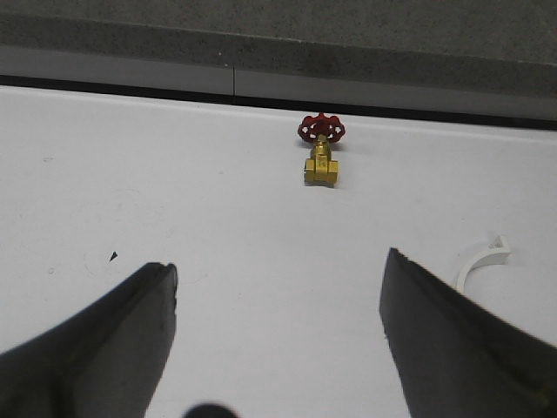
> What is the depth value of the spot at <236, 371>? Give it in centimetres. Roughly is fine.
32 centimetres.
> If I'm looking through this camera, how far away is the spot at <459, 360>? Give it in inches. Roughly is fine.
3 inches.
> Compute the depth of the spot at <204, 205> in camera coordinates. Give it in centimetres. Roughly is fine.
43 centimetres.
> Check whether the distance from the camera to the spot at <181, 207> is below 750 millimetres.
Yes.
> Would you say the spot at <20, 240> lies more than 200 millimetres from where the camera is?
Yes.
